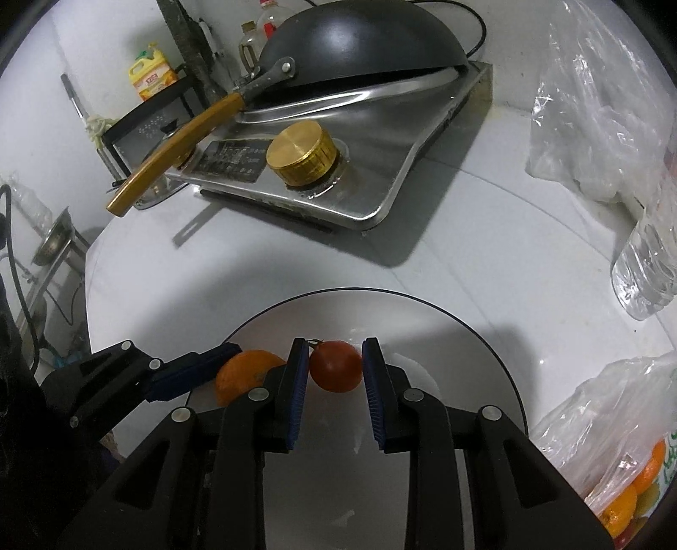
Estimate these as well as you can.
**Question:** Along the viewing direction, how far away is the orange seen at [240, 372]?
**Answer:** The orange seen at [240, 372] sits about 0.111 m away.

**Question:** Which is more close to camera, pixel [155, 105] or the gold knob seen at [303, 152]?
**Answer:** It looks like the gold knob seen at [303, 152] is nearer.

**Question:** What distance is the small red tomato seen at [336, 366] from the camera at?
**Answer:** It's 0.120 m away.

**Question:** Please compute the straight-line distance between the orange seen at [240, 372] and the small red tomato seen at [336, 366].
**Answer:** It comes to 0.046 m.

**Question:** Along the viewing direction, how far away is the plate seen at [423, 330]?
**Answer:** Close to 0.125 m.

